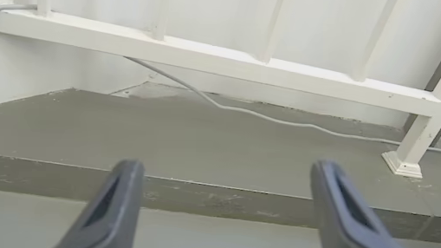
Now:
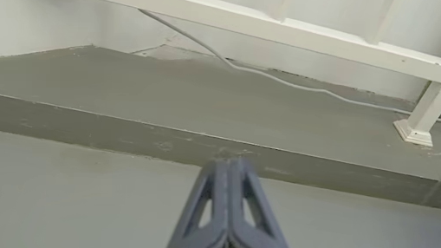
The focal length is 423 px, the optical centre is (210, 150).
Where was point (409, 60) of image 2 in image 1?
[396, 96]
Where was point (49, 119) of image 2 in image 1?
[29, 173]
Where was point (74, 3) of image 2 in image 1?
[52, 49]
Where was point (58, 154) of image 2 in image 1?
[40, 210]
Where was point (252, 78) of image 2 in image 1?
[238, 115]
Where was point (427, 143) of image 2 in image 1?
[417, 175]
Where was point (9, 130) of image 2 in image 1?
out of view
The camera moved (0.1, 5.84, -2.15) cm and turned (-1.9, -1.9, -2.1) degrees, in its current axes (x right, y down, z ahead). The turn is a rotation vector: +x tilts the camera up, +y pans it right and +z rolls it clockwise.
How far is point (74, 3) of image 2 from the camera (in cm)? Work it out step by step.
Match in image 1: (52, 49)
Lens distortion: small
With the camera's turn undone = (52, 49) rotated by (1.9, 1.9, 2.1) degrees = (71, 30)
Shift in y = 30 - 3 = 27 px
Pixels from centre = 30 - 150 = -120 px
Depth = (focal length * move down - pixels from centre * move ahead) / shift = (423 * 5.84 - (-120) * (-2.15)) / 27 = (2470.32 - 258) / 27 = 2212.32 / 27 = 81.9 cm
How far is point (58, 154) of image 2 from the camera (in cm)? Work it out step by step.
Match in image 1: (40, 210)
Lens distortion: small
With the camera's turn undone = (40, 210) rotated by (1.9, 1.9, 2.1) degrees = (55, 189)
Shift in y = 189 - 154 = 35 px
Pixels from centre = 189 - 150 = 39 px
Depth = (focal length * move down - pixels from centre * move ahead) / shift = (423 * 5.84 - 39 * (-2.15)) / 35 = (2470.32 - (-83.85)) / 35 = 2554.17 / 35 = 73.0 cm
